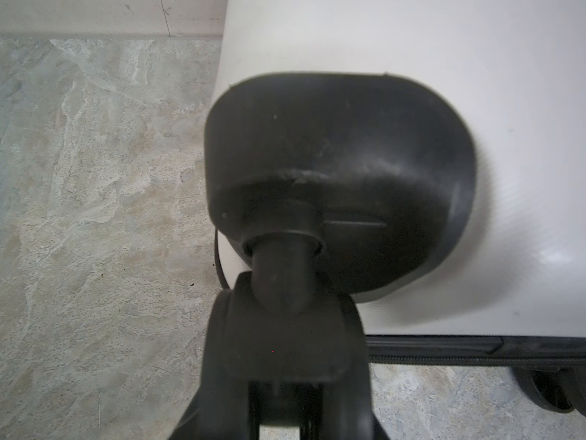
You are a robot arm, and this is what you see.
[INFO] the spot at x=528, y=41 distance to camera (mm): 70
[INFO] front-most of the spot at x=401, y=72, the spot at x=18, y=162: spot at x=401, y=72
[INFO] farther of the spot at x=308, y=20 and the spot at x=79, y=147: spot at x=79, y=147
[INFO] viewer distance to the spot at x=469, y=93 (mm): 68
[INFO] depth of the spot at x=88, y=103 (mm): 314
